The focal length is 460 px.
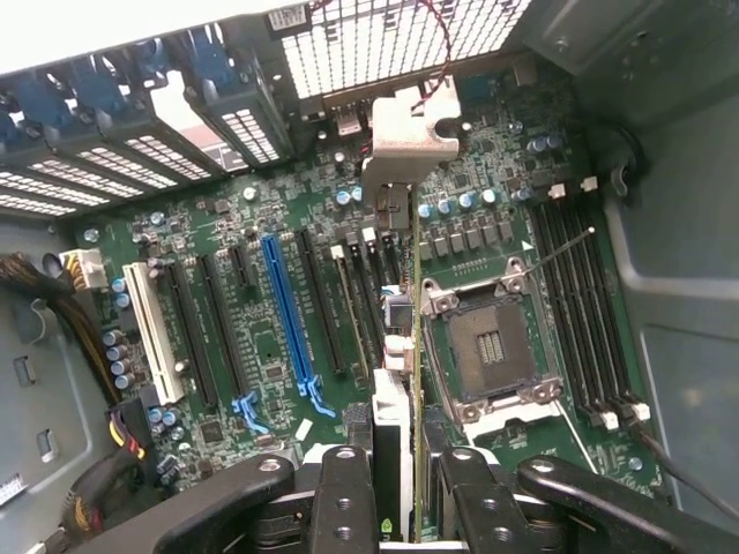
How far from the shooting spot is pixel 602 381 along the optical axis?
11.31 inches

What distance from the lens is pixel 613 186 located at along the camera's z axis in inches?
10.92

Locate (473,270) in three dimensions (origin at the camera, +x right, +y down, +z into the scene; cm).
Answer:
(6.6, -0.8, 28.4)

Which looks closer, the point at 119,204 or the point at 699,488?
the point at 699,488

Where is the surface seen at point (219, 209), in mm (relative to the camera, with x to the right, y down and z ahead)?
(-91, -45, 278)

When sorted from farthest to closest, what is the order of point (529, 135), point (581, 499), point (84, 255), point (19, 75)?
point (529, 135)
point (84, 255)
point (19, 75)
point (581, 499)

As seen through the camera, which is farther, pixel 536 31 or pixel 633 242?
pixel 633 242

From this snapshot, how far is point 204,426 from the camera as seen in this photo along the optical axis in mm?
282

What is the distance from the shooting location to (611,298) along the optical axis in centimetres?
28.4

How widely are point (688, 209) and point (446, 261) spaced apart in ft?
0.420

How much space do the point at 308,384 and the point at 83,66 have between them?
0.614 ft

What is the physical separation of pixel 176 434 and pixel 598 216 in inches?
11.74

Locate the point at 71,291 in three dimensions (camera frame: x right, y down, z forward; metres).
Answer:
(-0.154, 0.005, 0.233)

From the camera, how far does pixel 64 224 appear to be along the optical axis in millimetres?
275

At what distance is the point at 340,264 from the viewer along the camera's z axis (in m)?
0.251

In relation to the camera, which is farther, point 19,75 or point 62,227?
point 62,227

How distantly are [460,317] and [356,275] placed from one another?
7.0 centimetres

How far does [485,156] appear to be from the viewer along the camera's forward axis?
283mm

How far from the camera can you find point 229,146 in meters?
0.226

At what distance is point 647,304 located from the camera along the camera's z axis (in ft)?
0.887

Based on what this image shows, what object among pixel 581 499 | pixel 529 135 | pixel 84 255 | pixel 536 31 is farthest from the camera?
pixel 529 135

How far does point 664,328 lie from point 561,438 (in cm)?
9.2

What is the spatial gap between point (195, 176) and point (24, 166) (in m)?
0.087
